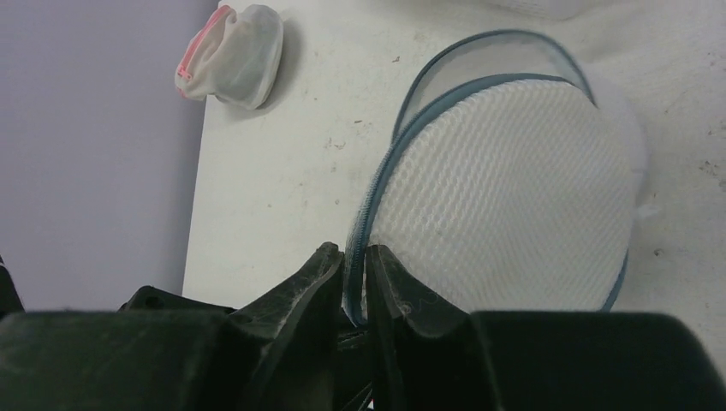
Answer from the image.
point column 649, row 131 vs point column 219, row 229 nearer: point column 649, row 131
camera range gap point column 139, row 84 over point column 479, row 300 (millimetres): 519
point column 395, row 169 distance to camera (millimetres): 145
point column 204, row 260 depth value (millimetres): 662
